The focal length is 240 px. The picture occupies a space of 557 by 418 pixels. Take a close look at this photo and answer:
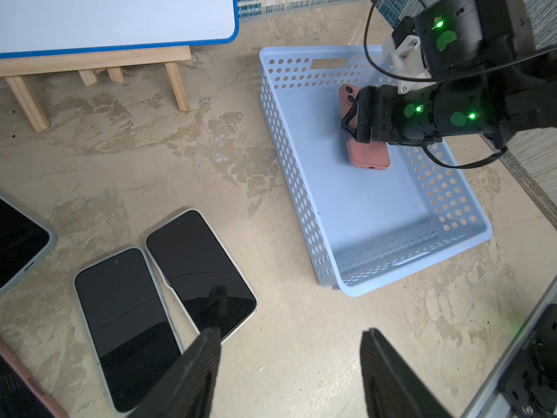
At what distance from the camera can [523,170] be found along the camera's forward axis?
48.5 cm

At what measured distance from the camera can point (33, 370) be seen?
25.1cm

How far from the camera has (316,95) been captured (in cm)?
42.9

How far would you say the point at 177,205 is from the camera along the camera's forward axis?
32.9 cm

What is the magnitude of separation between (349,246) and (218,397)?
0.24 metres

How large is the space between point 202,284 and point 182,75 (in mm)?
312

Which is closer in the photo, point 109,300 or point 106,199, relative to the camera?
point 109,300

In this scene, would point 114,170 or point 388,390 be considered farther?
point 114,170

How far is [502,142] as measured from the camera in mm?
202

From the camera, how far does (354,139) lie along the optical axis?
36.5 cm

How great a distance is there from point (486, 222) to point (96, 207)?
50.8 cm

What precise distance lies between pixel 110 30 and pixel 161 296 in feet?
0.93

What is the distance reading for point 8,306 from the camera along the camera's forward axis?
0.863 feet

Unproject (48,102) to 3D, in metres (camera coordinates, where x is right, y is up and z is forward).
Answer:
(-0.305, 0.134, 0.338)

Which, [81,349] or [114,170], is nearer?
[81,349]

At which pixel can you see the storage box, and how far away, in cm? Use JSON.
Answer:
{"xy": [383, 210], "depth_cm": 38.3}

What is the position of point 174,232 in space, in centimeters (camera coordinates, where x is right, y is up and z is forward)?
(-12.6, -2.7, 30.4)

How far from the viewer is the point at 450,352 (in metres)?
0.33

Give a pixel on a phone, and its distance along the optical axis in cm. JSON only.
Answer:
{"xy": [367, 155], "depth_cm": 37.0}
